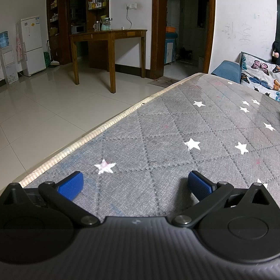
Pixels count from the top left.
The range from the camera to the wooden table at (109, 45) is 1.49 meters.
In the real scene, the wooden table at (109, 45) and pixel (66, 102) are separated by 0.82 meters, point to point.
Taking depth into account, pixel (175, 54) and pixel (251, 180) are 3.73 meters apart.
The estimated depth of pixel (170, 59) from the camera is 2.97 meters.
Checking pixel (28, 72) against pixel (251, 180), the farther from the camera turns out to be pixel (28, 72).
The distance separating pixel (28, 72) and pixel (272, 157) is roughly 4.04 meters.
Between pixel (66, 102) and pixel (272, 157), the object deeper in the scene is pixel (66, 102).
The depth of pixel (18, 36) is 2.27 meters.
